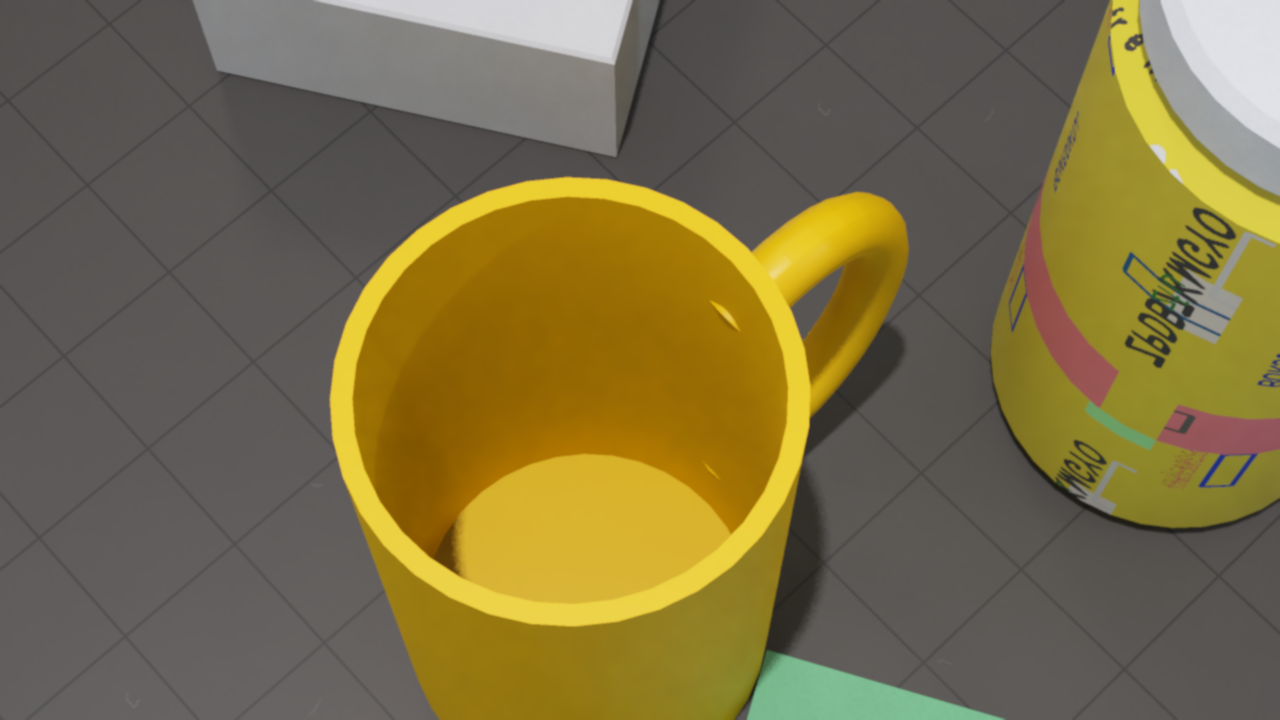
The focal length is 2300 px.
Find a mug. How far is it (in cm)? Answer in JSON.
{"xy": [595, 439], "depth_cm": 41.9}
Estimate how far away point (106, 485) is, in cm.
42.9
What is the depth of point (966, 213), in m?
0.449
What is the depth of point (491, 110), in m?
0.447
